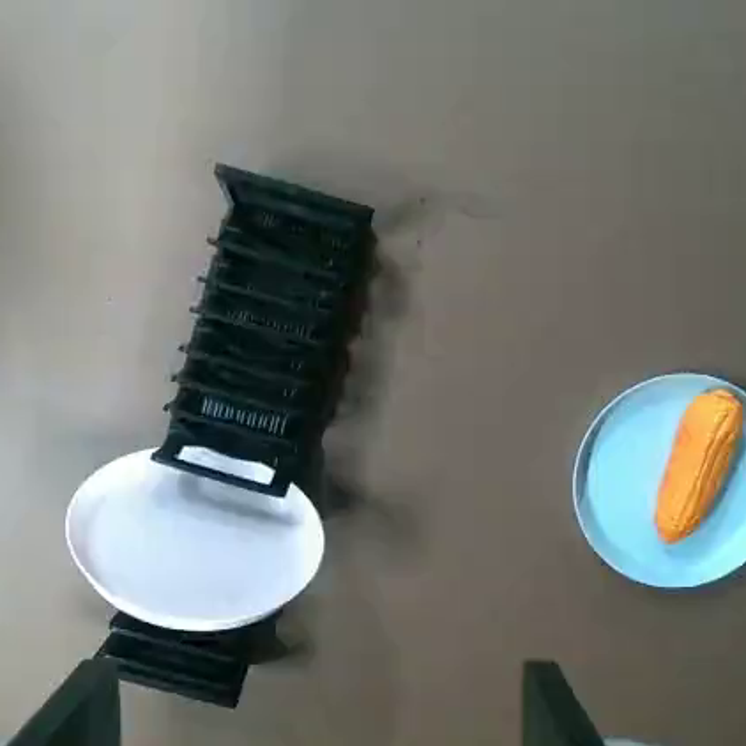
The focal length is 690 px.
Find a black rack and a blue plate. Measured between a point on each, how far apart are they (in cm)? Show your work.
Black rack: pixel (280, 310), depth ~ 54.7 cm
Blue plate: pixel (626, 446), depth ~ 58.7 cm
Difference across the image ~ 31.3 cm
Depth difference = 58.7 - 54.7 = 4.0 cm
Distance = sqrt(difference across the image**2 + depth difference**2) = sqrt(31.3**2 + 4.0**2) = 31.6 cm
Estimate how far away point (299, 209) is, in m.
0.523
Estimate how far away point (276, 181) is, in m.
0.510
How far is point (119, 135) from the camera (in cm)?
56.0
